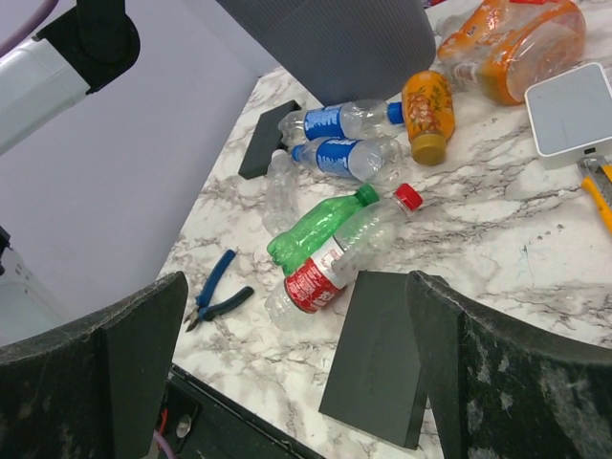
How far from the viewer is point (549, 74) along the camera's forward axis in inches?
16.06

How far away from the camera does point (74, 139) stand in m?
0.737

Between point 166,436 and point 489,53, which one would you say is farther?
point 166,436

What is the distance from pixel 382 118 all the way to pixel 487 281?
0.967ft

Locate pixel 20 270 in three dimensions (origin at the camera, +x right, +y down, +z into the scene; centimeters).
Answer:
(-31.4, 4.1, 40.2)

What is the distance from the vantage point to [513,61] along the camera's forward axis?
38.9cm

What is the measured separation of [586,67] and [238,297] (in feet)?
1.686

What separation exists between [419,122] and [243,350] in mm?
384

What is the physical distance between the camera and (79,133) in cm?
74.4

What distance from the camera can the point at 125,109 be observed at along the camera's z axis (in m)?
0.803

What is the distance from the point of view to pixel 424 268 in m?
0.411

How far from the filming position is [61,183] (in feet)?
2.380

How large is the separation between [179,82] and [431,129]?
2.216ft

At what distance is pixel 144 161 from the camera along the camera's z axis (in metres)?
0.836

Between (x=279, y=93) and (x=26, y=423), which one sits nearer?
(x=26, y=423)

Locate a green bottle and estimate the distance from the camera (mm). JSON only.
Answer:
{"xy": [316, 229], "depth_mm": 477}

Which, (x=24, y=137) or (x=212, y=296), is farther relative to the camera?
(x=212, y=296)

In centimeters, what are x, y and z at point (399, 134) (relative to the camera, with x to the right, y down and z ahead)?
(13.0, -14.1, 53.9)

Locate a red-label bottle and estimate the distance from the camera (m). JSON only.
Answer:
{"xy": [335, 263], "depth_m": 0.419}
